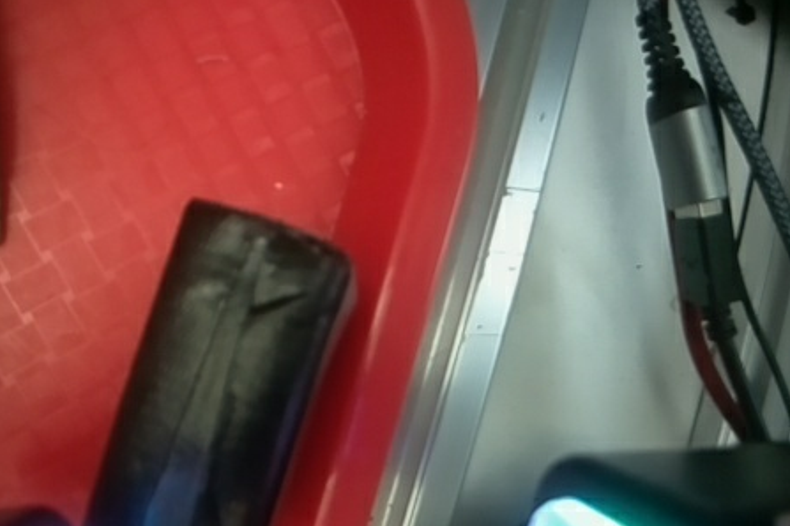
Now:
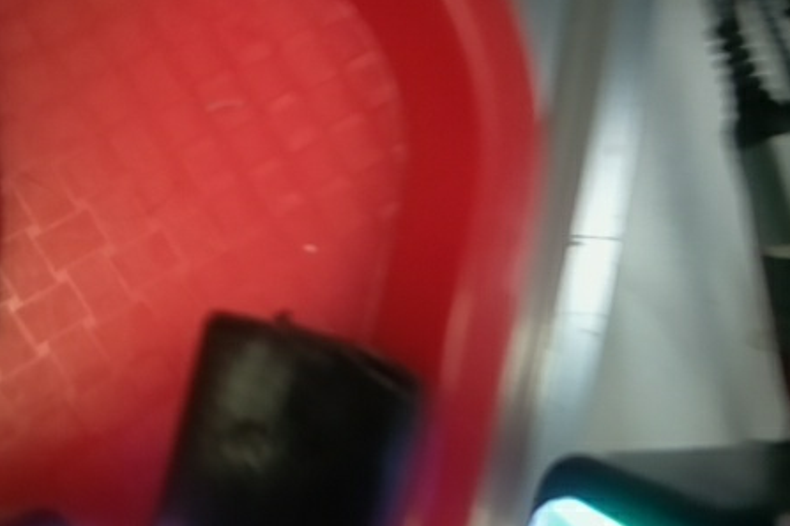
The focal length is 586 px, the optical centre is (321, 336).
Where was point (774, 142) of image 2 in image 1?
[688, 114]
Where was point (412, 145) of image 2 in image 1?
[371, 103]
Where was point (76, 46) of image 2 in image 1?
[88, 0]
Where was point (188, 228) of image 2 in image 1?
[175, 161]
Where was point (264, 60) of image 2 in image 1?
[248, 23]
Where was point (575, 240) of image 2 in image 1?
[506, 191]
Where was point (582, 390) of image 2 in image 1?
[505, 320]
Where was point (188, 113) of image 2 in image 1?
[180, 63]
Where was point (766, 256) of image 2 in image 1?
[676, 219]
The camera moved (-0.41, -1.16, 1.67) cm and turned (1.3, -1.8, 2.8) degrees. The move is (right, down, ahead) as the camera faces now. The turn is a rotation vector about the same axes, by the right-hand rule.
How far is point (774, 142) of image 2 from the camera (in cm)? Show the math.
In image 1: (688, 114)
Lens distortion: too large to triangulate
Estimated depth ≈ 9.7 cm
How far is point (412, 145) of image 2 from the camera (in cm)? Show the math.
In image 1: (371, 103)
Lens distortion: small
Corrected for the turn = (371, 103) rotated by (-1.3, 1.8, -2.8) degrees = (378, 115)
Parallax in x = 378 − 412 = -34 px
Pixels from centre = 378 − 321 = 57 px
Depth = (focal length × move right − pixels from centre × move ahead) ÷ parallax = (586 × (-0.41) − 57 × 1.67) ÷ (-34) = (-240.26 − 95.19) ÷ (-34) = -335.45 ÷ (-34) = 9.9 cm
